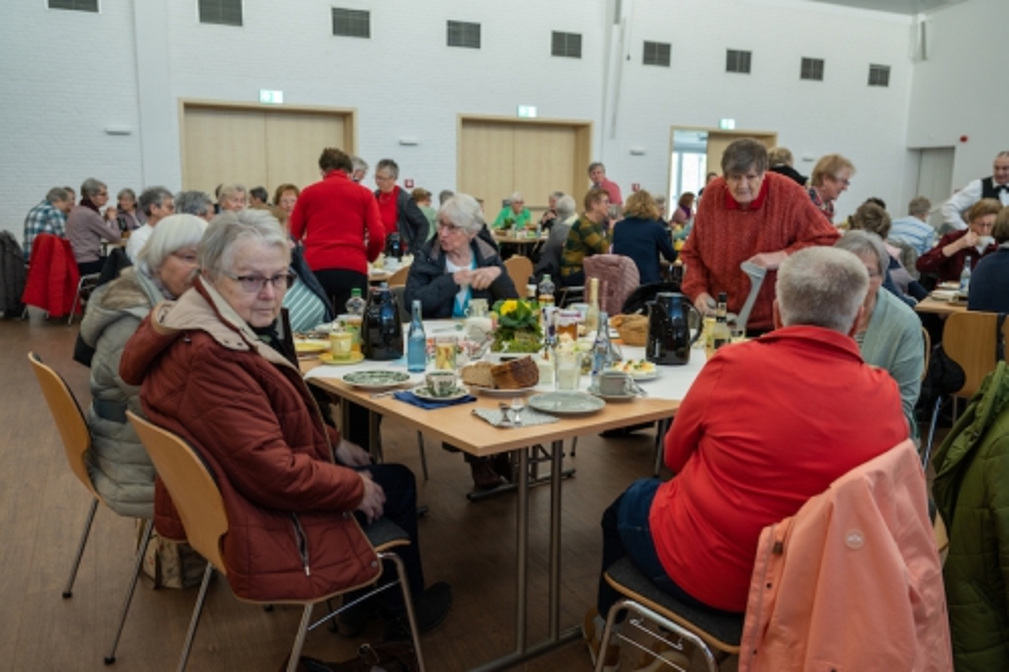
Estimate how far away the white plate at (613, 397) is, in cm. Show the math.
Edges: (588, 392), (637, 395)
Real size ≈ 14.1 cm
Size in the image = √((637 − 588)² + (395 − 392)²) = 49 px
Focal length ≈ 820 px
Distance from the camera = focal length × real size ÷ size in the image = 820 × 14.1 ÷ 49 = 236.0 cm
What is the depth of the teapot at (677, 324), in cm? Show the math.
Edges: (673, 292), (673, 365)
Real size ≈ 24.8 cm
Size in the image = 365 − 292 = 73 px
Distance from the camera = focal length × real size ÷ size in the image = 820 × 24.8 ÷ 73 = 278.6 cm
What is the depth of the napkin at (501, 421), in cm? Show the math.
Edges: (477, 416), (558, 418)
Real size ≈ 21.7 cm
Size in the image = √((558 − 477)² + (418 − 416)²) = 81 px
Distance from the camera = focal length × real size ÷ size in the image = 820 × 21.7 ÷ 81 = 219.7 cm
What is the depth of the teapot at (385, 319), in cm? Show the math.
Edges: (379, 286), (383, 360)
Real size ≈ 25.5 cm
Size in the image = √((383 − 379)² + (360 − 286)²) = 74 px
Distance from the camera = focal length × real size ÷ size in the image = 820 × 25.5 ÷ 74 = 282.6 cm
